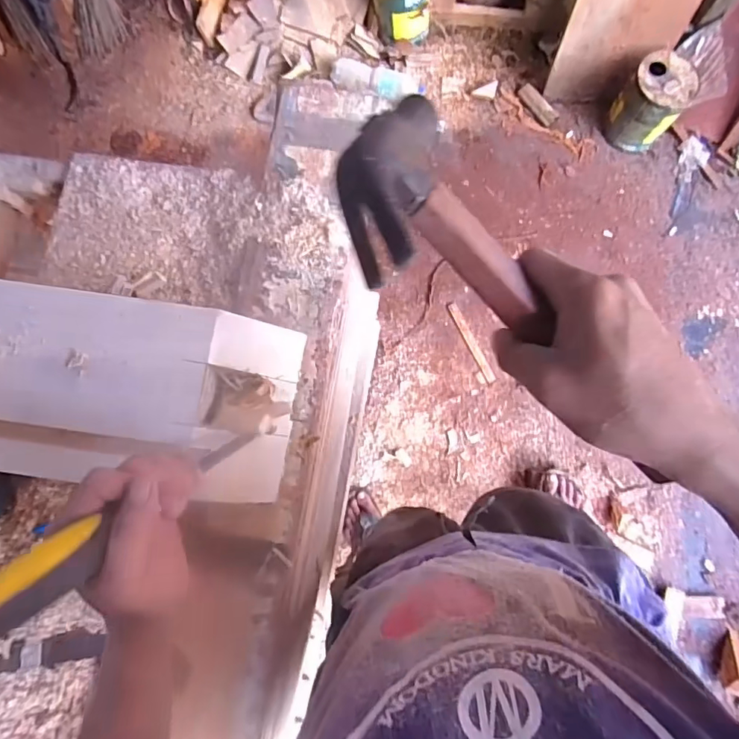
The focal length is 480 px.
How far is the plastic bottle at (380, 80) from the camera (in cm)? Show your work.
Edges: (331, 68), (420, 92)
Actual size ~ 27.7 cm
Size in pixels = sqrt((420 - 331)**2 + (92 - 68)**2) = 92 px
Distance from the camera = focal length * actual size / size in pixels = 480 * 27.7 / 92 = 144.5 cm
